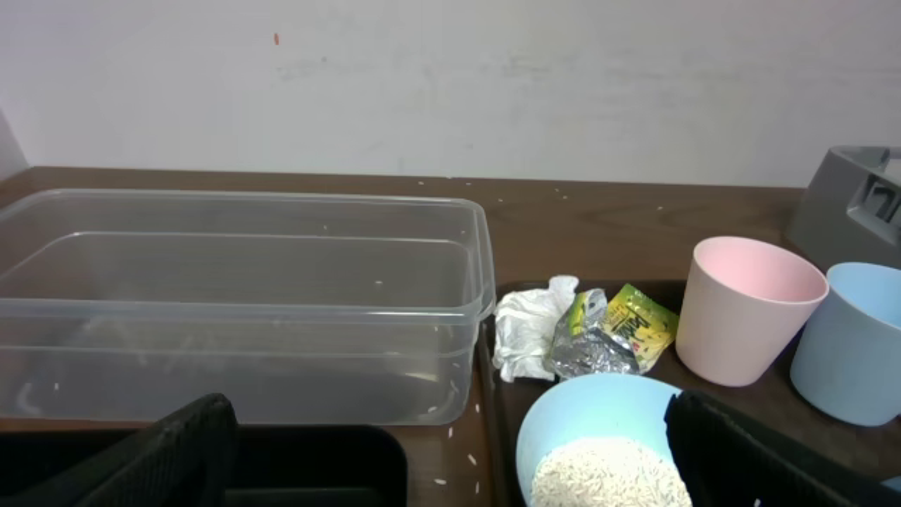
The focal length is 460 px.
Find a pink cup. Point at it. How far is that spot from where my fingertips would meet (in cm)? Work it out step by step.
Where the fingertips would meet: at (449, 416), depth ~ 9.5 cm
Pink cup: at (749, 303), depth ~ 26.4 cm
Forward = object depth - fingertip depth = 26.4 - 9.5 = 16.9 cm
Right of the fingertips ~ 17.3 cm
Down from the fingertips ~ -0.5 cm
Distance = sqrt(forward**2 + right**2 + down**2) = sqrt(16.9**2 + 17.3**2 + (-0.5)**2) = 24.2 cm
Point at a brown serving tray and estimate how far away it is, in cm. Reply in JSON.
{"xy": [862, 448], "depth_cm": 27.5}
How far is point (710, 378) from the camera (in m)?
0.312
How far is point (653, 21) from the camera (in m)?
0.519
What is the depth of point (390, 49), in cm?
53.4
